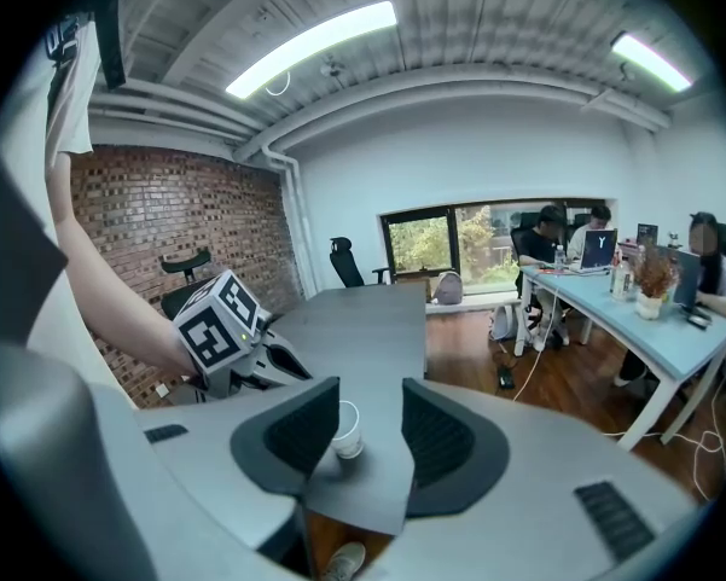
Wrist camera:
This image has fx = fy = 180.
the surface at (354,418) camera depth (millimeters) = 269
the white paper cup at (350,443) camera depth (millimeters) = 232
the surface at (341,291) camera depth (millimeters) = 1325
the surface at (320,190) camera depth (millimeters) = 2247
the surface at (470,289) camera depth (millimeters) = 2227
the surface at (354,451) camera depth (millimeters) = 246
